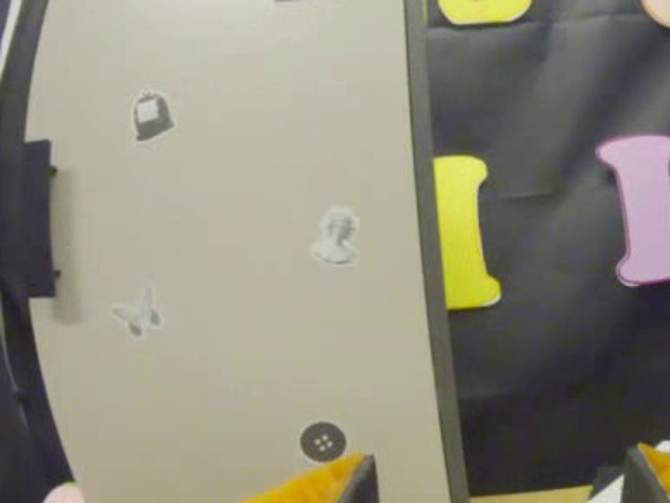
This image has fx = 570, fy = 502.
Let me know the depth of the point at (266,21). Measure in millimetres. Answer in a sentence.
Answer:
The depth is 461 millimeters.
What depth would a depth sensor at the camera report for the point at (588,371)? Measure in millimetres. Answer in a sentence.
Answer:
It's 932 millimeters away.
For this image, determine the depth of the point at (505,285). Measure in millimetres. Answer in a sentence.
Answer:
The point at (505,285) sits about 981 millimeters away.
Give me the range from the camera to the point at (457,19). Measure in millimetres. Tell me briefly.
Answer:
1010 millimeters or so.
